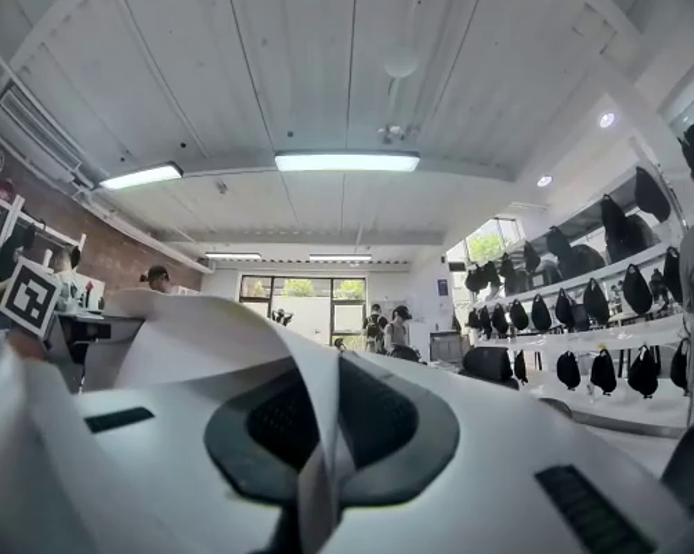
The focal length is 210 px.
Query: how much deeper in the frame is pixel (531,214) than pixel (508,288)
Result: Approximately 3.6 meters.
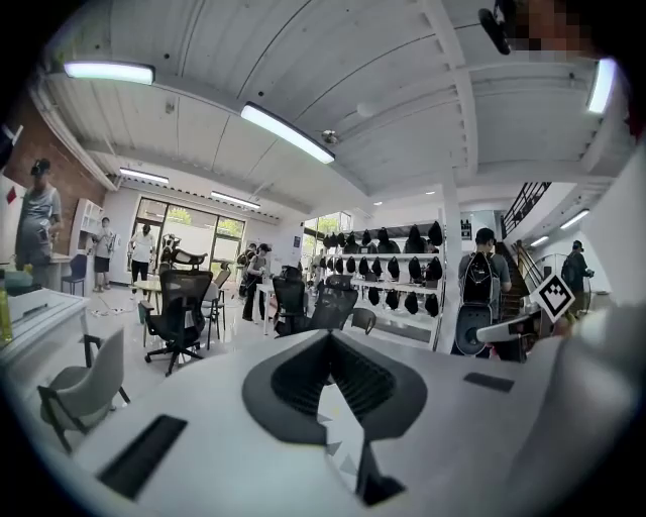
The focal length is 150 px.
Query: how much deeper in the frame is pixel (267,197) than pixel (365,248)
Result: Approximately 0.9 meters.
